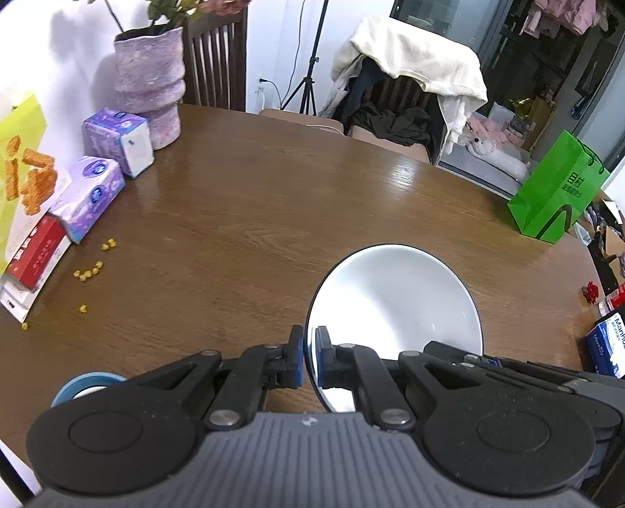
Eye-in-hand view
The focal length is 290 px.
### what depth is the brown table at x=242, y=219 at
A. 439mm
B. 2036mm
C. 946mm
D. 204mm
A

### Say whether the pink vase at x=150, y=88 sits closer to the lens than point x=521, y=419 does.
A. No
B. Yes
A

### Give me the range from the camera to the green bag at x=555, y=188.
A. 240mm
B. 62mm
C. 471mm
D. 122mm
C

### how far is it the brown table at x=242, y=219 to point x=408, y=120
A. 232mm
B. 1084mm
C. 108mm
D. 502mm
B

### how far apart the green bag at x=555, y=188 and the pink vase at x=150, y=88
A. 838mm
B. 1247mm
A

### Tell me how far into the scene point x=118, y=226 sits, measured from the camera.
A. 386mm
B. 822mm
C. 1750mm
A

